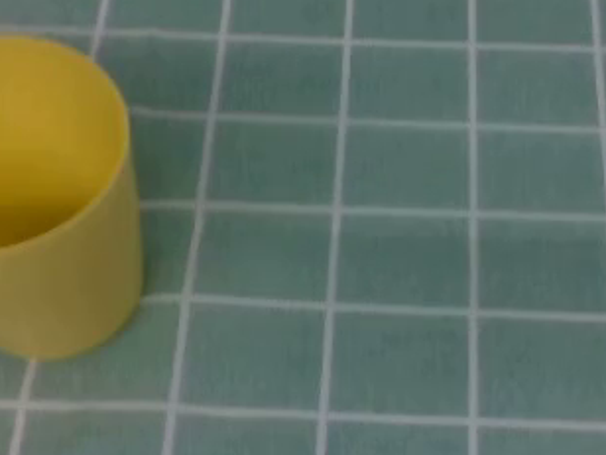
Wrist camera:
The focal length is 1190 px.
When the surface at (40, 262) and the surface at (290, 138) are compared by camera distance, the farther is the surface at (290, 138).
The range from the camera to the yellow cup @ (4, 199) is 16.1 inches.
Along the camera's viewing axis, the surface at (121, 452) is 15.0 inches out.
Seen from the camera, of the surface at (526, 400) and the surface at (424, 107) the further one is the surface at (424, 107).
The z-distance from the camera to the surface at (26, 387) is 15.5 inches.
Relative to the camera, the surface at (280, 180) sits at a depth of 17.2 inches.
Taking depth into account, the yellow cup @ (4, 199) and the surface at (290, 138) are 4.1 inches apart.
